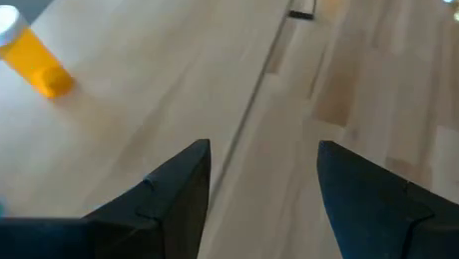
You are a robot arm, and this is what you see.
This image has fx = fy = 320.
Hey, is the orange bottle at <24, 57> within 7 centimeters of your fingertips right now? nope
